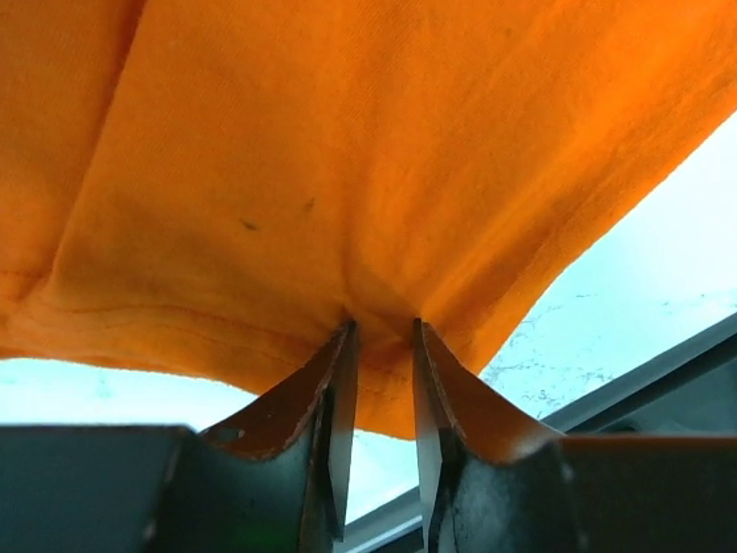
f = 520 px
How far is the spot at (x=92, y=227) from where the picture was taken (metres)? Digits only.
0.113

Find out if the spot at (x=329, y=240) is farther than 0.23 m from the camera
No

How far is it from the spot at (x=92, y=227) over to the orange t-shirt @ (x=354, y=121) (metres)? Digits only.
0.061

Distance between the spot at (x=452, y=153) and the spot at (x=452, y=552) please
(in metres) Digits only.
0.082

